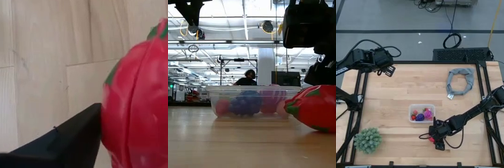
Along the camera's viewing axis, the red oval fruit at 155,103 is 0.076 m out.
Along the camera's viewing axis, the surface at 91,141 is 0.088 m out.
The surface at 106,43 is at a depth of 0.130 m.
